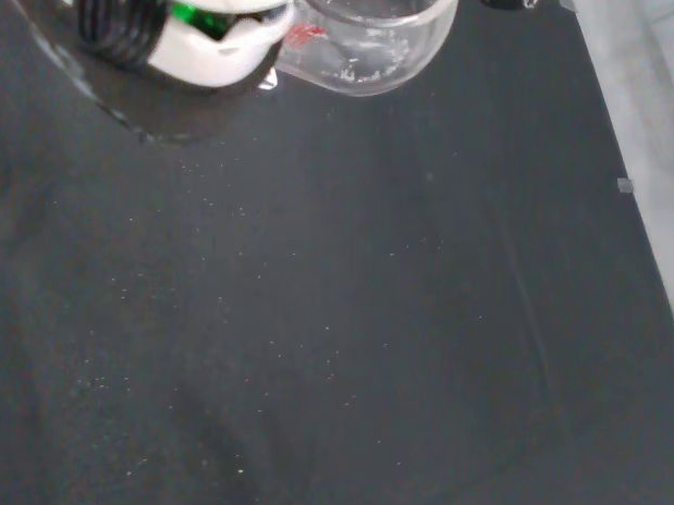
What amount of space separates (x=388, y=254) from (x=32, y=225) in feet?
0.791

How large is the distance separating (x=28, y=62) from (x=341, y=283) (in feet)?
0.709

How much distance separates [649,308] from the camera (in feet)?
2.481

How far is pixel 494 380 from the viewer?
0.518 metres

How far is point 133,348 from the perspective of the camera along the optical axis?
0.323m

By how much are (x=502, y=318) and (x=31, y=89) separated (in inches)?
15.18

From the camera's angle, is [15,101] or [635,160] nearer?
[15,101]

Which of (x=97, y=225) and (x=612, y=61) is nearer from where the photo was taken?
(x=97, y=225)

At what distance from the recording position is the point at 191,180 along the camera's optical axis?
0.374m

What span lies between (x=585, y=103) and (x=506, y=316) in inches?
14.35

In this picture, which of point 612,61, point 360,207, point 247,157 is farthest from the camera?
point 612,61

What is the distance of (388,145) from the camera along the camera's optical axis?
0.507 metres

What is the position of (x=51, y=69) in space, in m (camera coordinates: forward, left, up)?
(0.335, 0.142, 0.091)

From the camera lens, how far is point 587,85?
81.4 cm

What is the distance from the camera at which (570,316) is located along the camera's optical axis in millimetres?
628

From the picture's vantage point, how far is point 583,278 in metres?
0.667

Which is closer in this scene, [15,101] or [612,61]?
[15,101]

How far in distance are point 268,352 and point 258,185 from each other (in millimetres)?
102

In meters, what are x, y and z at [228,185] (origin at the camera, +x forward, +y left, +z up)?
(0.390, 0.064, 0.039)

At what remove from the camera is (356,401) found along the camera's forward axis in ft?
1.356

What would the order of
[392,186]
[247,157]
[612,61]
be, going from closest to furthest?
[247,157] < [392,186] < [612,61]

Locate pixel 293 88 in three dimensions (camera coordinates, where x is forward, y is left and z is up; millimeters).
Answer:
(452, 29, 111)

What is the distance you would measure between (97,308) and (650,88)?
97.4cm
